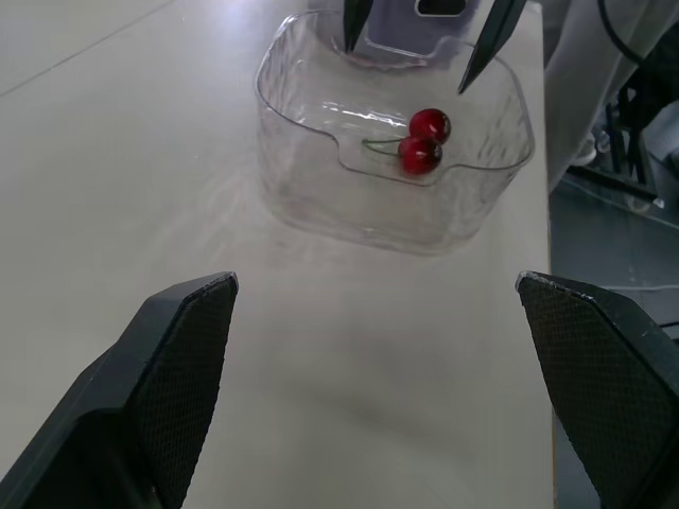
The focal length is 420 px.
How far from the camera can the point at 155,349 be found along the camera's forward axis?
0.205ft

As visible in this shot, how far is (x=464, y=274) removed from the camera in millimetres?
255

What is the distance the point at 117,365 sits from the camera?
2.36 inches

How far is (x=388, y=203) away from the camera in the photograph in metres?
0.283

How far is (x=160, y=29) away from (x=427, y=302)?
0.346 metres

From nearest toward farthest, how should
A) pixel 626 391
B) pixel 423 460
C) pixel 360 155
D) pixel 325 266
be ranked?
pixel 626 391
pixel 423 460
pixel 325 266
pixel 360 155

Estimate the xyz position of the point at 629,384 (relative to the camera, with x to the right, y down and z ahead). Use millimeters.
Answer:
(44, 20, 63)

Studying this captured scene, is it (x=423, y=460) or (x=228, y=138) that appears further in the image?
(x=228, y=138)

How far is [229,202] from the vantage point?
10.14 inches

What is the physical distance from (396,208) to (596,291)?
208 millimetres

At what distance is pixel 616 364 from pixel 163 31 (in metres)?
0.432

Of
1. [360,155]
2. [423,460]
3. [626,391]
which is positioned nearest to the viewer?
[626,391]

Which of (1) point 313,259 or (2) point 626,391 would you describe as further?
(1) point 313,259

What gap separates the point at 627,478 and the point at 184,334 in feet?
0.244

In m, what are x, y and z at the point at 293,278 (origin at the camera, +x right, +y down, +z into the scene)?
(-0.026, 0.013, 0.230)

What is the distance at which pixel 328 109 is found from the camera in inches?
13.25

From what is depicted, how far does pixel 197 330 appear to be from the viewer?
75 millimetres

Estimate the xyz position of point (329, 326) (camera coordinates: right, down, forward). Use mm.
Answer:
(-6, 37, 214)

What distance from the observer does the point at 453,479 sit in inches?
6.95

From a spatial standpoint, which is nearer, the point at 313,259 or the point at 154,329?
the point at 154,329

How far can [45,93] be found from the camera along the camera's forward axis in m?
0.292

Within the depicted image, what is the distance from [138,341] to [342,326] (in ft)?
0.513
